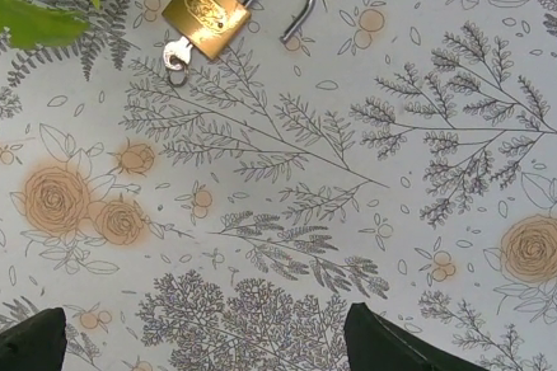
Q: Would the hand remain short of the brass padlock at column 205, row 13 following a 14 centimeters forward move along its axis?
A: Yes.
